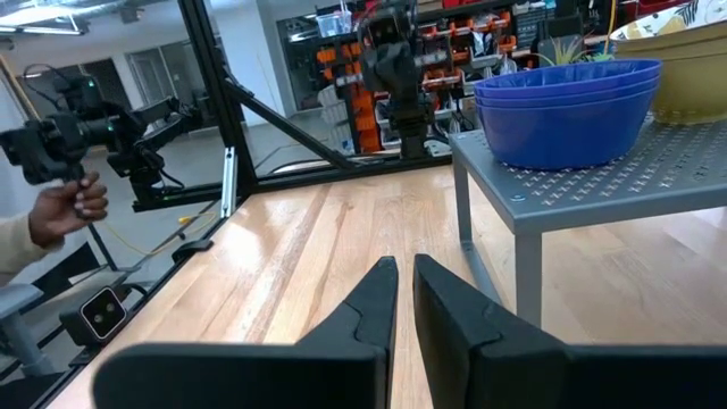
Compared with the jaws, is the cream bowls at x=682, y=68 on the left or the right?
Right.

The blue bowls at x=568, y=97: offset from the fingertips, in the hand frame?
Right: 4.3 inches / up: 1.6 inches / forward: 5.0 inches.

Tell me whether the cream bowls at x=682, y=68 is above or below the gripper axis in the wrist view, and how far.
Up: 2.2 inches.

